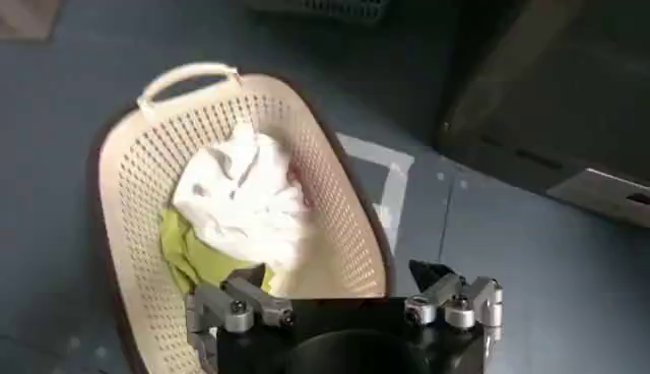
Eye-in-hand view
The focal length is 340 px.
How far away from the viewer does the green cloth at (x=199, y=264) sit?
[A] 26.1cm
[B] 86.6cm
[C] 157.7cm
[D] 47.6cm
D
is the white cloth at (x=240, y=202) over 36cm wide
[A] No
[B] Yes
A
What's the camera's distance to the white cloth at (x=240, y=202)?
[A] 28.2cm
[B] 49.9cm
B
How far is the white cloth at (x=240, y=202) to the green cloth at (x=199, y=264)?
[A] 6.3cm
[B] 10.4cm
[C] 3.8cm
B
